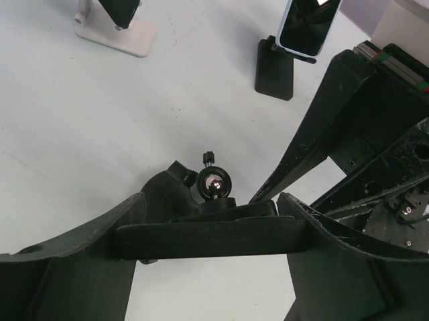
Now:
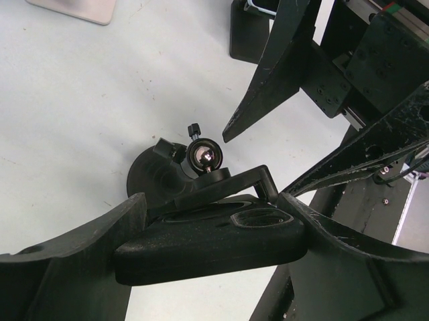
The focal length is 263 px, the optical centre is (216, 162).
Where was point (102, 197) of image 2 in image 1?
hidden
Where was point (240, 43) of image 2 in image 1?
[265, 79]
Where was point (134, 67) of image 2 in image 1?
[165, 96]
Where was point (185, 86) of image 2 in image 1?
[211, 116]
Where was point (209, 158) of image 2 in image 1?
moved
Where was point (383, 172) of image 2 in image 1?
[406, 212]
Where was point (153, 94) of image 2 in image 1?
[181, 122]
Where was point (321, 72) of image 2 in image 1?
moved
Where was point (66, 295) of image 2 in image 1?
on the gripper
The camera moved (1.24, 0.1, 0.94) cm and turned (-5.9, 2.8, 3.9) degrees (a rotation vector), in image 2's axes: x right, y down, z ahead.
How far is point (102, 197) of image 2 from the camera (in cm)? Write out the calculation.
Match in image 1: hidden, so can't triangulate
Depth ~ 32.7 cm
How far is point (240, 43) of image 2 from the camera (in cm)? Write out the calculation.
Match in image 1: (265, 79)
Lens distortion: small
Corrected for the turn = (265, 79) rotated by (5.9, -2.8, -3.9) degrees = (247, 46)
Disparity in x = 247 - 240 = 7 px, too small to triangulate
Depth ~ 42.9 cm
